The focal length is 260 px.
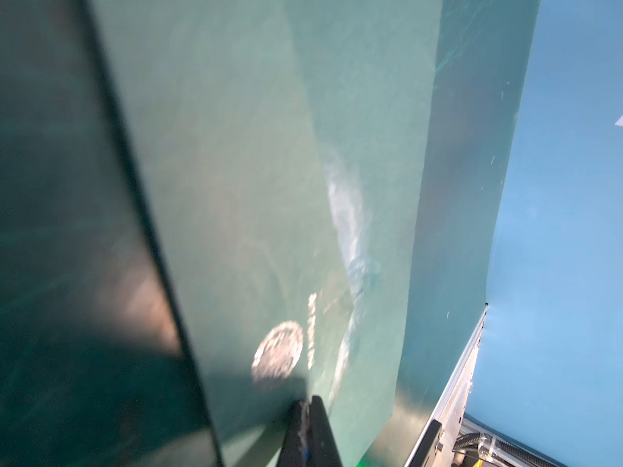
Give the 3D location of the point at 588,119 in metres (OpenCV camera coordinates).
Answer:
(0.258, -0.099, 0.252)

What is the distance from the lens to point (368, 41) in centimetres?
7.0

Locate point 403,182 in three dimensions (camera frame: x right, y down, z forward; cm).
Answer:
(3.6, -1.8, 10.3)

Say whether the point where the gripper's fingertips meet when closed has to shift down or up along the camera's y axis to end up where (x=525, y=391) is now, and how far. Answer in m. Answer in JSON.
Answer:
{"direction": "down", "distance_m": 0.202}

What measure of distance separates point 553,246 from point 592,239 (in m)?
0.03

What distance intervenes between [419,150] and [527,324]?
428 millimetres

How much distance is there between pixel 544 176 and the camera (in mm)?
290

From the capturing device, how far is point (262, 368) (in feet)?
0.24

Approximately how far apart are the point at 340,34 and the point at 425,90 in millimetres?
49

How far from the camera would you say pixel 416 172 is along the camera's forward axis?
110 millimetres

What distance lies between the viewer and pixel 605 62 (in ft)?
0.77

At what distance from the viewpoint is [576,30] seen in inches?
9.30

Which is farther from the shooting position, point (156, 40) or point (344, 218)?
point (344, 218)

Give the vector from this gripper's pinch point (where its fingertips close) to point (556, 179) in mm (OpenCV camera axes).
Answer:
(263, -109, 194)

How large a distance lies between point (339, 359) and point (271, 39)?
4.01 inches

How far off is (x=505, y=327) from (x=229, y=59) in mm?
513

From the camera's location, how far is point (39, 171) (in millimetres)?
33

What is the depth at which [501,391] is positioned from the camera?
47.2 centimetres

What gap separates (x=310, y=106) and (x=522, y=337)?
506mm

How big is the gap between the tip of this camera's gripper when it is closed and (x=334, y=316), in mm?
28

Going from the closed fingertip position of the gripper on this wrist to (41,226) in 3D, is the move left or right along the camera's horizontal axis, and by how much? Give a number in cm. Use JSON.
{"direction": "left", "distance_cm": 3.5}

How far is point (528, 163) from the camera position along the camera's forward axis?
0.29 meters

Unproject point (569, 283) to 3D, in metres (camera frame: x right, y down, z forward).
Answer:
(0.326, 0.059, 0.330)

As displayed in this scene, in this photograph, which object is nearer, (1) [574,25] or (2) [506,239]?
(1) [574,25]

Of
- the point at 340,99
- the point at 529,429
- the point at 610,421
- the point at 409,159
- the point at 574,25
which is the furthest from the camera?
the point at 529,429

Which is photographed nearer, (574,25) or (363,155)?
(363,155)

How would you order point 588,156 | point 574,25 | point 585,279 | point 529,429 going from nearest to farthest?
point 574,25 < point 588,156 < point 585,279 < point 529,429
